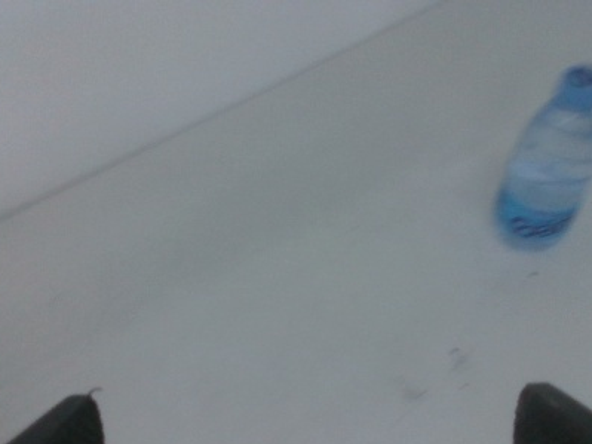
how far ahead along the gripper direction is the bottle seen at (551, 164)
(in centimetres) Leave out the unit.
38.6
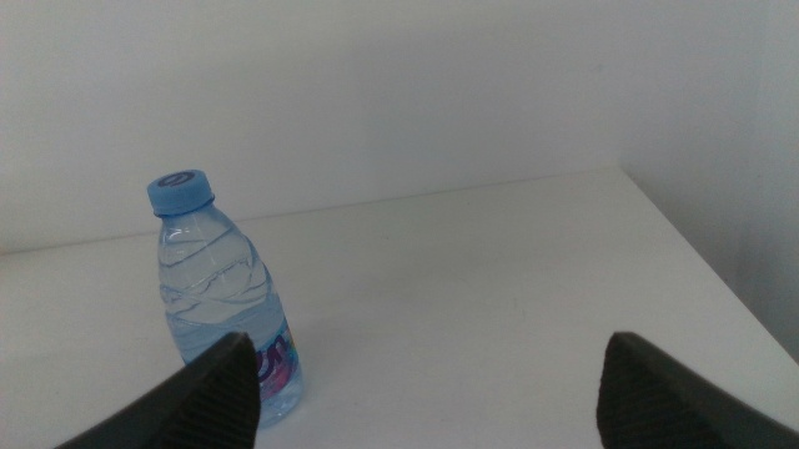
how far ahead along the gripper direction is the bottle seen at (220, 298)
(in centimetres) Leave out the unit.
18.1
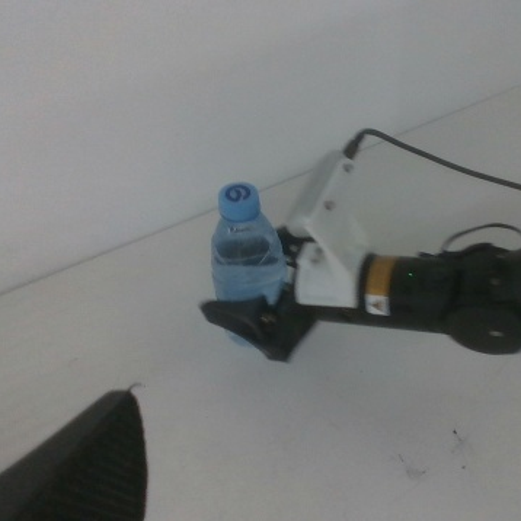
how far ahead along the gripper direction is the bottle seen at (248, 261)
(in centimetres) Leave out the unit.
36.9
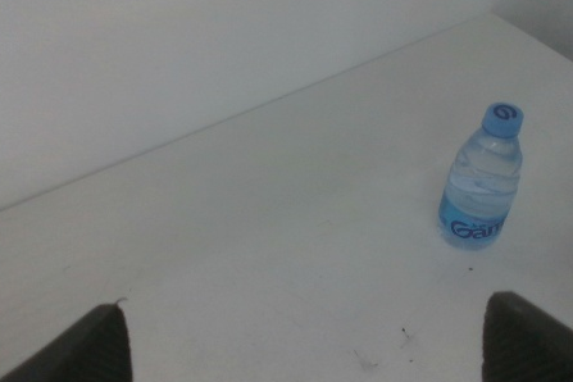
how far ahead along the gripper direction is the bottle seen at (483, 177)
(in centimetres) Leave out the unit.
38.0
